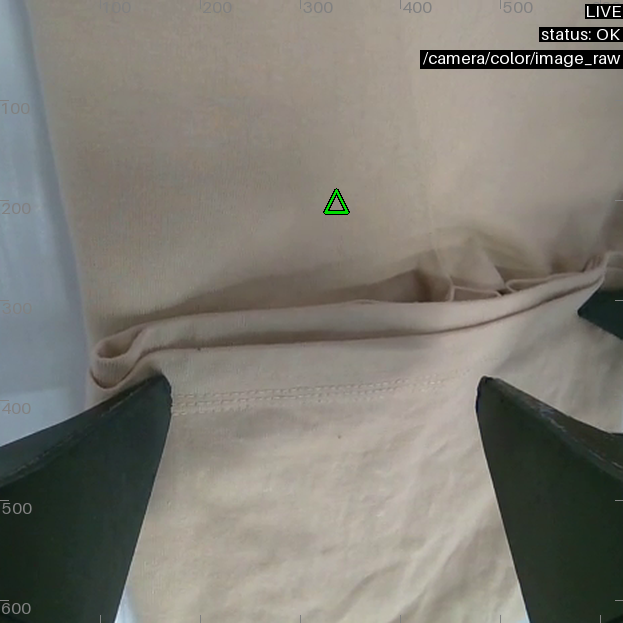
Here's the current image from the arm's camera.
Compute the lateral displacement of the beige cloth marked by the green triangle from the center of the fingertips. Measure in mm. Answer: Right: 5 millimeters
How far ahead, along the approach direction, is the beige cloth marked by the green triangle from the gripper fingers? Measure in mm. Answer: Approx. 44 millimeters
